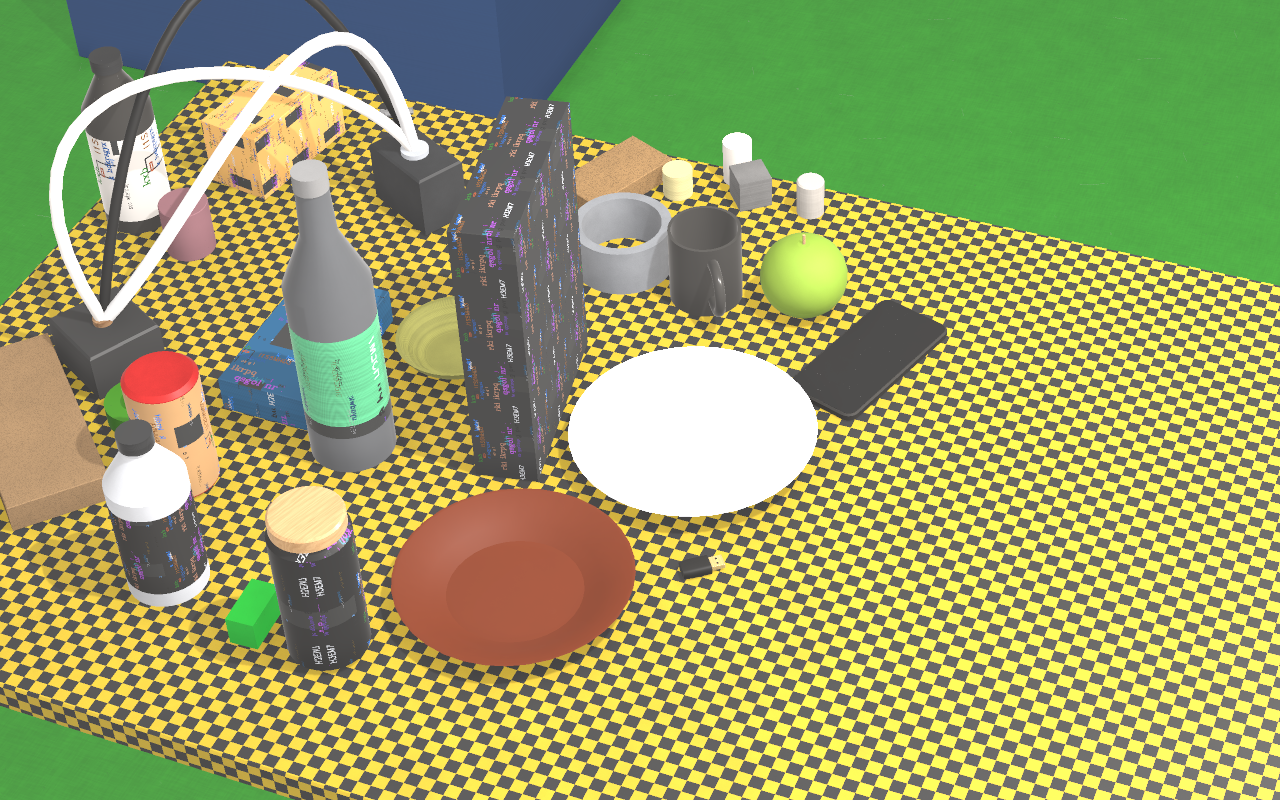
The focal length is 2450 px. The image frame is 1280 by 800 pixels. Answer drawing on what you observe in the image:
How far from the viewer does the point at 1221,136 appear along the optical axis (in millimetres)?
3785

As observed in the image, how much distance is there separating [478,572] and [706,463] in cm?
22.9

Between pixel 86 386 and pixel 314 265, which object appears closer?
pixel 314 265

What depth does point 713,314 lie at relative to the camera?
227.9 cm

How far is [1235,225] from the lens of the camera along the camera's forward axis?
362.2cm

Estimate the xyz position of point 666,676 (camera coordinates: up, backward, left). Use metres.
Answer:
(-0.221, -1.953, -0.021)

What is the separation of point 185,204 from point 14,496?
304 mm

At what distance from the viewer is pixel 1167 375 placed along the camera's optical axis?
2192mm

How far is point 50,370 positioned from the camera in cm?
222.0

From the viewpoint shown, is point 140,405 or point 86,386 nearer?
point 140,405

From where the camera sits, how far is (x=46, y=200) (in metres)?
3.793

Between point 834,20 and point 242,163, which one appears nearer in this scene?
point 242,163

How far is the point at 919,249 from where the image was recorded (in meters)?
2.339

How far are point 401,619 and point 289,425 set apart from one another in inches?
11.37

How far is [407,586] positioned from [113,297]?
0.456 meters

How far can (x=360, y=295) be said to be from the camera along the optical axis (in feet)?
6.658

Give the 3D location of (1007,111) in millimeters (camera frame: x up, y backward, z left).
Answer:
(455, -3857, -579)
